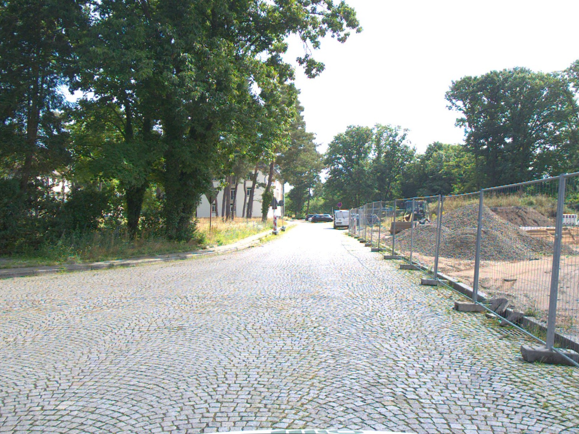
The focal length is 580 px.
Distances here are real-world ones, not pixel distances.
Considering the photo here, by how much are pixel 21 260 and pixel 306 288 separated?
12.6 meters

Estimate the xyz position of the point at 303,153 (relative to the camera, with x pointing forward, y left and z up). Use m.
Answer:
(78.39, -1.93, 8.10)

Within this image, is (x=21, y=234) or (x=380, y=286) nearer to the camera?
(x=380, y=286)

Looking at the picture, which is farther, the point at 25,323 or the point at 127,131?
the point at 127,131

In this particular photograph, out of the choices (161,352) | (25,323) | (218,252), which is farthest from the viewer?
(218,252)

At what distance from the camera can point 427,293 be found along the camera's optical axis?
11883 mm

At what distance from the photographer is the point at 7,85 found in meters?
21.9

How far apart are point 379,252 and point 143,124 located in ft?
41.8

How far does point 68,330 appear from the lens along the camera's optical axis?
804 centimetres

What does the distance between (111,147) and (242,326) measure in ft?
61.1

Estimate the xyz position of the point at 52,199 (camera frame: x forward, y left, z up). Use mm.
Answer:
(23520, 9553, 654)

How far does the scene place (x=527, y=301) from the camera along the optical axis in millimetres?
12193

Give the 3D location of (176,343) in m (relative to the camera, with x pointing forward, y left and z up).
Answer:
(7.36, 1.42, -1.52)

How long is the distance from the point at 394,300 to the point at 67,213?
16.2 meters

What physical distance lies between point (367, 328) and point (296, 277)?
6.47 m

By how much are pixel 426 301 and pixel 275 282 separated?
3.94 meters

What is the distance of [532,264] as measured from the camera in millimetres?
20994

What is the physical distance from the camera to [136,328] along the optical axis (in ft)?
26.7

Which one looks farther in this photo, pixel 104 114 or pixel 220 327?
pixel 104 114

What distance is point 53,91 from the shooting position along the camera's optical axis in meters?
22.9

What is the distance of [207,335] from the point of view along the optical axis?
769cm

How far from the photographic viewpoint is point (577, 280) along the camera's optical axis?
634 inches

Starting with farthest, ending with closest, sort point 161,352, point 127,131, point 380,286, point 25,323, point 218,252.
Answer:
1. point 127,131
2. point 218,252
3. point 380,286
4. point 25,323
5. point 161,352
